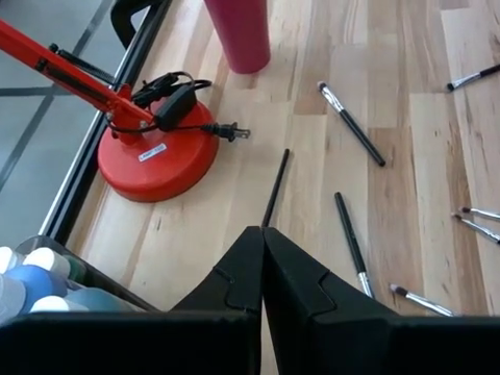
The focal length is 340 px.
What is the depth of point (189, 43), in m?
0.514
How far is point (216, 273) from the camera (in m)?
0.074
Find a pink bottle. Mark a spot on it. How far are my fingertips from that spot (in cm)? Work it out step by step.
Where the fingertips would meet: at (262, 249), depth ≈ 11.0 cm
Pink bottle: at (240, 16), depth ≈ 37.9 cm
Forward = object depth - fingertip depth = 37.9 - 11.0 = 26.9 cm
Right of the fingertips ≈ 0.0 cm
Down from the fingertips ≈ -21.6 cm
Distance = sqrt(forward^2 + right^2 + down^2) = sqrt(26.9^2 + 0.0^2 + (-21.6)^2) = 34.5 cm
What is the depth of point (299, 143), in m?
0.376
